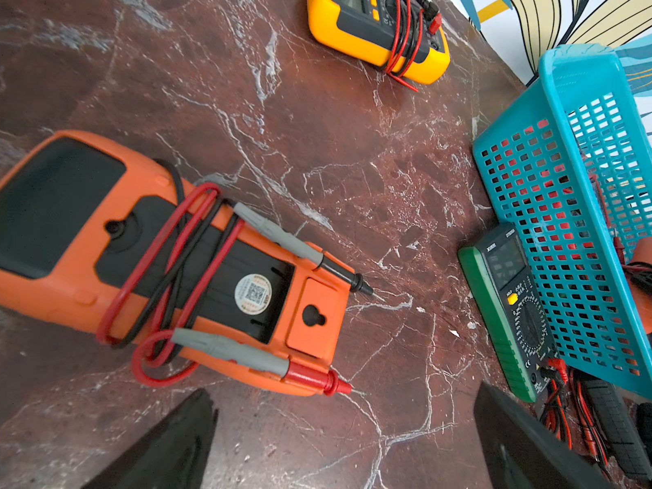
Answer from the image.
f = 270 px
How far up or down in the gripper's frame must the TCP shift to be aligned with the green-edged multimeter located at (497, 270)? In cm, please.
6.5 centimeters down
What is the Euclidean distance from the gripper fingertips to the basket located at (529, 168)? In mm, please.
300 millimeters
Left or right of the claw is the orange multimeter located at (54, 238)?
left
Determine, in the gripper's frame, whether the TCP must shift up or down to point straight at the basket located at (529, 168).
up
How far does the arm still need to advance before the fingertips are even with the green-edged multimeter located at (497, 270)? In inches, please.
7.1 inches
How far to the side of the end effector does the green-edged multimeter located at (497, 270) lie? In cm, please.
15.8 centimeters right
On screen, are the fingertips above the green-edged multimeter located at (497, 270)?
no
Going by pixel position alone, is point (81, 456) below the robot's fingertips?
yes
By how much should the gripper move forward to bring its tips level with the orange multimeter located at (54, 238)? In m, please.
0.035 meters
